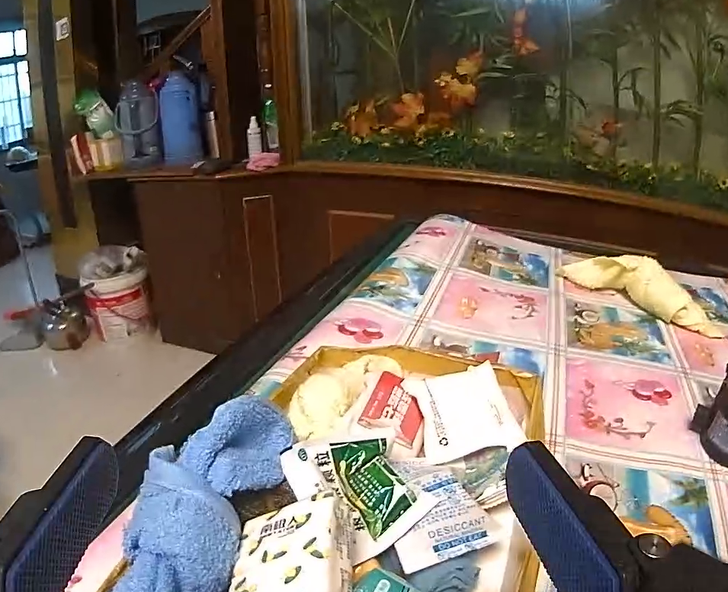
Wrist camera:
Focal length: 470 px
Next, the distance between the point at <438, 454> and the point at <43, 506>. [cm]
24.8 centimeters
Which is the far one, the point at <194, 507> or the point at <43, 506>?
The point at <194, 507>
The point at <129, 213> or the point at <364, 263>, farther from camera?
The point at <129, 213>
The point at <438, 454> vs the point at <66, 357>: is the first one farther from the camera?
No
Tell me the distance from the camera to the point at <261, 378>. [cm]
41.1 centimeters
